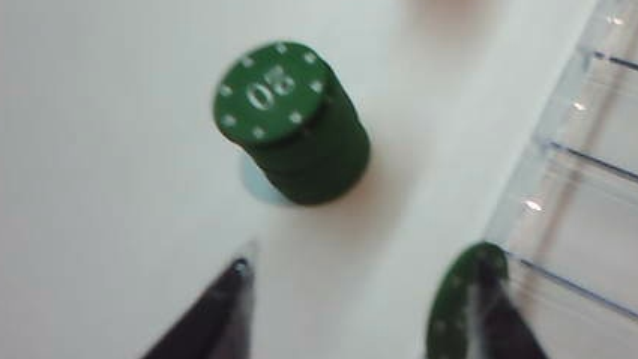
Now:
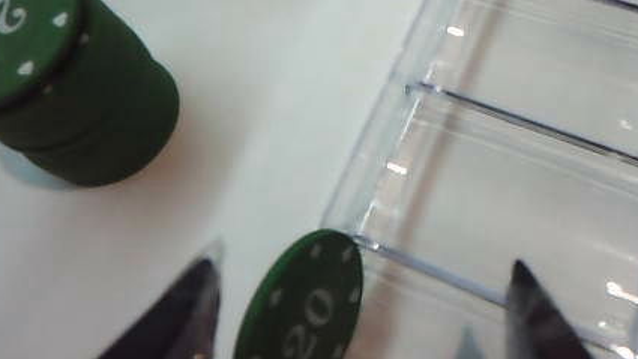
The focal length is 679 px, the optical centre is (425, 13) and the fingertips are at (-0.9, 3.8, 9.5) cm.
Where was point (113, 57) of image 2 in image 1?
[340, 114]
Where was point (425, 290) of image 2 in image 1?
[553, 298]
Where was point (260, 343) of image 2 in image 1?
[445, 311]
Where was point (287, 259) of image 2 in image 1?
[465, 256]
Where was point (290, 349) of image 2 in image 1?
[461, 323]
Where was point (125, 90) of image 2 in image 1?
[344, 137]
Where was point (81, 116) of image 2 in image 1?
[319, 152]
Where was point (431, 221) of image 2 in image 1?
[560, 247]
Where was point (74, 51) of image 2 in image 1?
[323, 109]
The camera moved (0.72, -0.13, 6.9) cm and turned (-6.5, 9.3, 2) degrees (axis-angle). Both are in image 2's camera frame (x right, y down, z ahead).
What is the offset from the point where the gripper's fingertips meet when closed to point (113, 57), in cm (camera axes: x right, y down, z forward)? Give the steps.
Same point in image 1: (340, 114)
Lens distortion: small
Corrected for the turn = (340, 114) rotated by (6.5, -9.3, -2) degrees = (229, 43)
Parallax in x = 229 - 113 = 116 px
Pixels from centre = 229 - 425 = -196 px
Depth = (focal length · move right - pixels from centre · move ahead) / parallax = (679 · 0.72 - (-196) · 6.9) / 116 = (488.88 - (-1352.4)) / 116 = 1841.28 / 116 = 15.9 cm
Right of the camera = (x - centre x) · depth / focal length = (113 - 425) · 15.9 / 679 = -7.3 cm
Down from the camera = (y - centre y) · depth / focal length = (57 - 13) · 15.9 / 679 = 1.0 cm
Offset = (right, down, depth) - fingertips = (-7.3, 1.0, 15.9) - (-0.9, 3.8, 9.5) = (-6.4, -2.8, 6.4) cm
Would the fingertips close on that exact spot? no
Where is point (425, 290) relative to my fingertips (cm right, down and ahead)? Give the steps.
Same point in image 1: (553, 298)
Lens distortion: small
Corrected for the turn = (553, 298) rotated by (6.5, -9.3, -2) degrees = (446, 205)
Parallax in y = 205 - 290 = -85 px
Pixels from centre = 205 - 13 = 192 px
Depth = (focal length · move down - pixels from centre · move ahead) / parallax = (679 · (-0.13) - 192 · 6.9) / (-85) = (-88.27 - 1324.8) / (-85) = -1413.07 / (-85) = 16.6 cm
Right of the camera = (x - centre x) · depth / focal length = (425 - 425) · 16.6 / 679 = 0.0 cm
Down from the camera = (y - centre y) · depth / focal length = (290 - 13) · 16.6 / 679 = 6.8 cm
Offset = (right, down, depth) - fingertips = (0.0, 6.8, 16.6) - (-0.9, 3.8, 9.5) = (0.9, 3.0, 7.1) cm
Would the fingertips close on that exact spot? no
